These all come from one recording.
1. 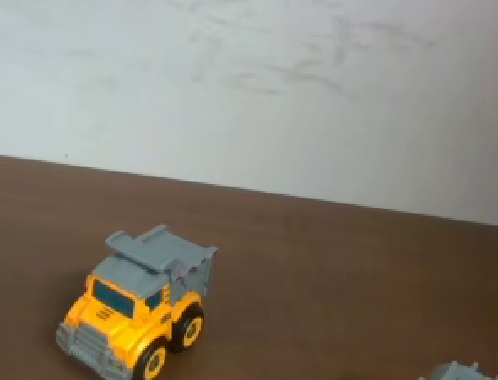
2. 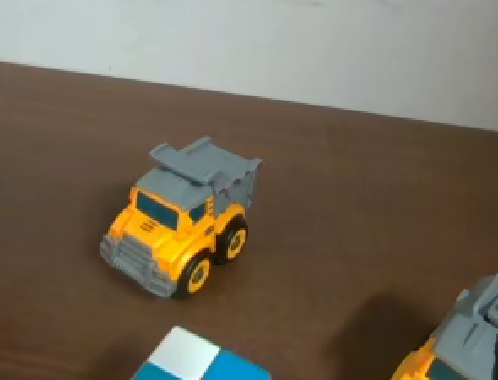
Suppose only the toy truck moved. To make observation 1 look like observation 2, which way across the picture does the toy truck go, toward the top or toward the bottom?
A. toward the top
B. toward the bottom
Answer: A
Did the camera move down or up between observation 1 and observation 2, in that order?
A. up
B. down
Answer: B
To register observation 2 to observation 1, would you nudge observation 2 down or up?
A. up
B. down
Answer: B
